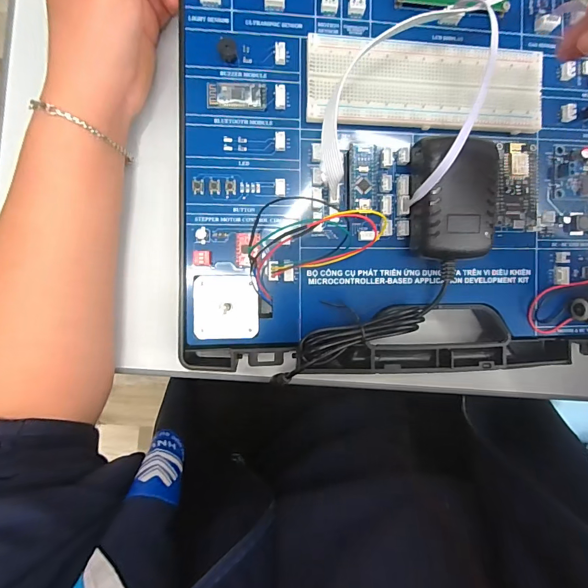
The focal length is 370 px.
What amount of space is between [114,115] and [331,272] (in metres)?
0.17

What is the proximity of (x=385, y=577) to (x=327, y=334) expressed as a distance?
13.4 centimetres

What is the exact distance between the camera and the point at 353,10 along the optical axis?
0.24 m

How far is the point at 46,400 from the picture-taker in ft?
0.78

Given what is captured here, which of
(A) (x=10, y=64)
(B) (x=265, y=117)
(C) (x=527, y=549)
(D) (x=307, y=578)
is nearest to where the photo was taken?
(C) (x=527, y=549)

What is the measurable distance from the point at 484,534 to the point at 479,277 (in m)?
0.16

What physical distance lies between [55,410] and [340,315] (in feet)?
0.60

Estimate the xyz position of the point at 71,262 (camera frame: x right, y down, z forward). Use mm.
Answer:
(-131, -20, 233)

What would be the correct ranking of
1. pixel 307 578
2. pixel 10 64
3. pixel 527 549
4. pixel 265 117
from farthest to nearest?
pixel 10 64
pixel 265 117
pixel 307 578
pixel 527 549

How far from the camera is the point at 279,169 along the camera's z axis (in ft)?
0.82

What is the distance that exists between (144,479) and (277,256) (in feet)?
0.52

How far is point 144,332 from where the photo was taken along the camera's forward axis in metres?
0.30

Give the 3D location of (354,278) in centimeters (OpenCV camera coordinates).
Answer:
(4.3, -1.2, 25.8)

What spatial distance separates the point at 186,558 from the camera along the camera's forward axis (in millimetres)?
215

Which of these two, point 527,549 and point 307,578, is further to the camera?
point 307,578

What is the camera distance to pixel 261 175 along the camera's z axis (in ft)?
0.82

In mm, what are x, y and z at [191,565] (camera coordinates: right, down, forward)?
(-53, 142, 212)

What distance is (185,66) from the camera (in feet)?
0.79

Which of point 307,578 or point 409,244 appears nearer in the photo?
point 307,578

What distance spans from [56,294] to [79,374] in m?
0.05

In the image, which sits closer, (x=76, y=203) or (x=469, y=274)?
(x=76, y=203)

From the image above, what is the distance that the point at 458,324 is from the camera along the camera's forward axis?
300mm

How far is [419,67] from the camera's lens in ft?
0.77
